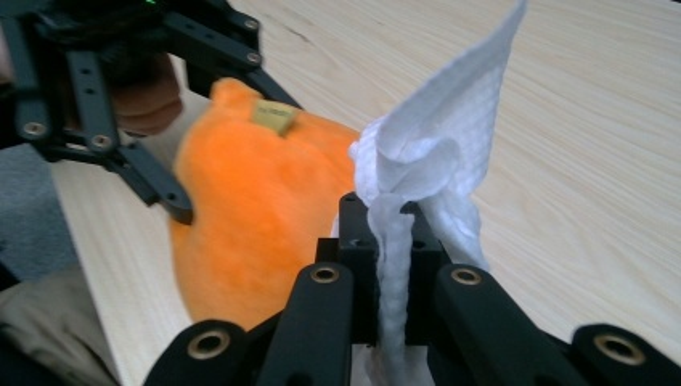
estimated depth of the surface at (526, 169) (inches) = 9.7
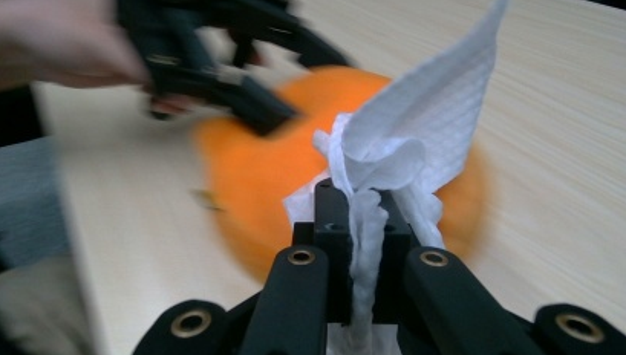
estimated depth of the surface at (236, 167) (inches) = 5.6
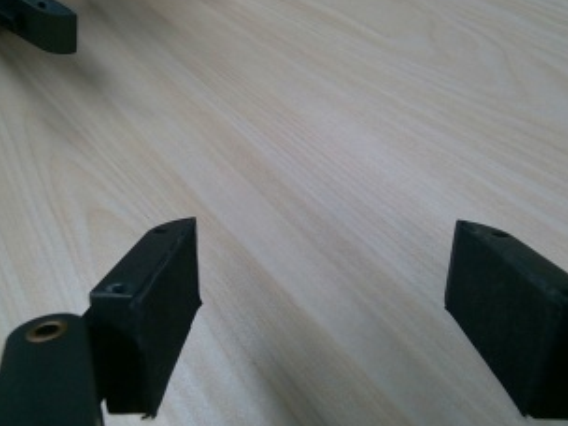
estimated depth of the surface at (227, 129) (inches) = 7.2
